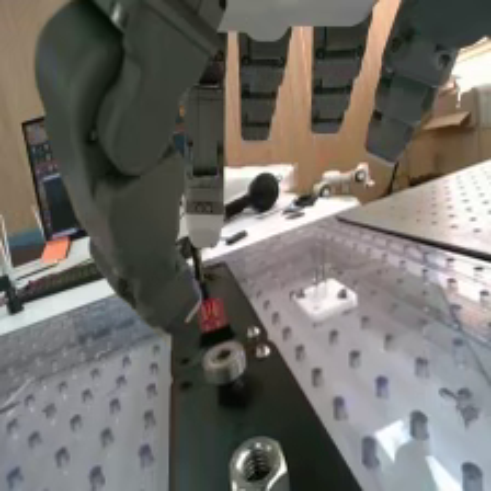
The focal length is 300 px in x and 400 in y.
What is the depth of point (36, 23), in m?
2.281
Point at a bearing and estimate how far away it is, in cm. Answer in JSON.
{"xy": [224, 362], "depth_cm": 15.9}
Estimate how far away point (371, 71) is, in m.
2.778
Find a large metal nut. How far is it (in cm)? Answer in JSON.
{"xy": [259, 465], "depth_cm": 10.4}
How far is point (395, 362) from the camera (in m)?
0.163
